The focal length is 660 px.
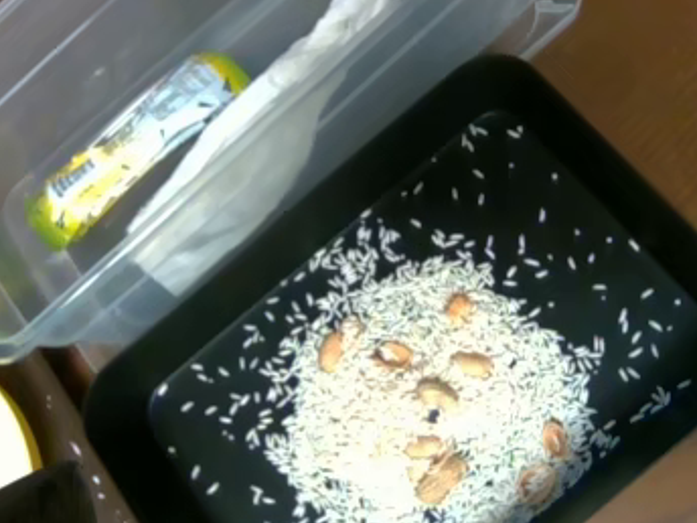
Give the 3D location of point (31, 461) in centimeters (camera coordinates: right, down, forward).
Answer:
(-16.4, 10.4, 35.3)

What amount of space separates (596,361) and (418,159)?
13.3 cm

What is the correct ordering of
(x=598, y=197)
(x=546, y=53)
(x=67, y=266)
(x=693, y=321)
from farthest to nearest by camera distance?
(x=67, y=266)
(x=546, y=53)
(x=598, y=197)
(x=693, y=321)

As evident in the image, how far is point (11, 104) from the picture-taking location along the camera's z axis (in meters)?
0.33

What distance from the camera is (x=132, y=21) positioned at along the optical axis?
34.1 cm

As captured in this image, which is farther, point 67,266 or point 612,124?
point 67,266

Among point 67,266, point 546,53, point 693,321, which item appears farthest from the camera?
point 67,266

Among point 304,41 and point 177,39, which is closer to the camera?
point 304,41

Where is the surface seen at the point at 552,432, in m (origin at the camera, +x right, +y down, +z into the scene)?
(0.095, 0.079, 0.295)

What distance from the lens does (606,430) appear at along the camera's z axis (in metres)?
0.29

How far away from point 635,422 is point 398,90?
0.19 m

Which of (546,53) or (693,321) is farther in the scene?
(546,53)

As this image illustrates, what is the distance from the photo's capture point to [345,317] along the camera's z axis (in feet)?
1.09

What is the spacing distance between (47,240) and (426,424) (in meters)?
0.22

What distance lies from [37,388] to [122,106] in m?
0.16

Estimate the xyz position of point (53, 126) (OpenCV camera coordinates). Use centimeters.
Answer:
(-15.3, -7.0, 36.1)

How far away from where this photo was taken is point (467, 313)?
0.32m

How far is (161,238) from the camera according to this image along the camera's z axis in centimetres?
28.3

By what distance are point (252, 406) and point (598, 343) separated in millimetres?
173

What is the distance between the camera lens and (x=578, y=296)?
30.5 cm

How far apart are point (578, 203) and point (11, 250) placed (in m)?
0.29

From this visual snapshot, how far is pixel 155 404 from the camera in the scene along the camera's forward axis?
13.71 inches

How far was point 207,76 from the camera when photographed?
354 mm
